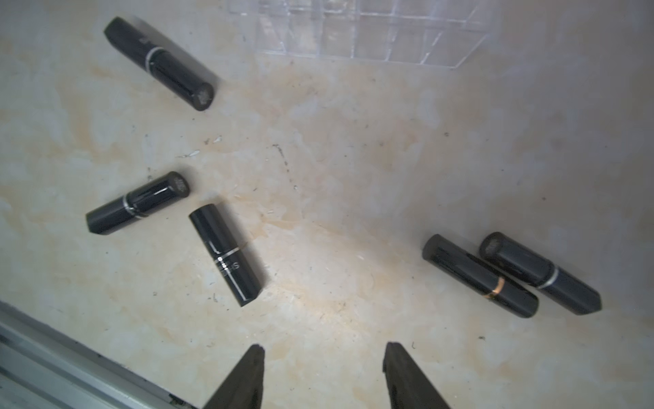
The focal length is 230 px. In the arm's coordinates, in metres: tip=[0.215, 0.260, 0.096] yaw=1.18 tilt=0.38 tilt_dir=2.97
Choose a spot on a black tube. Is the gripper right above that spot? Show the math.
Black tube: at (480, 276)
Where the gripper would land: (334, 277)
Offset right in the image ≈ 0.098 m
Offset up in the image ≈ 0.010 m
Image right, in the arm's axes = (cos(yaw), sin(yaw)) = (cos(1.18), sin(1.18)) = (0.381, 0.925)
Image up, in the arm's axes = (-sin(yaw), cos(yaw)) = (-0.925, 0.381)
Move = offset right · image right + offset up · image up = 0.098 · (0.381, 0.925) + 0.010 · (-0.925, 0.381) = (0.028, 0.094) m
Target = tip + move = (0.215, 0.260) + (0.028, 0.094) = (0.243, 0.354) m
Distance to move = √(0.028² + 0.094²) = 0.098 m
Lined up (within 0.02 m)? 0.098 ≥ 0.02, so no
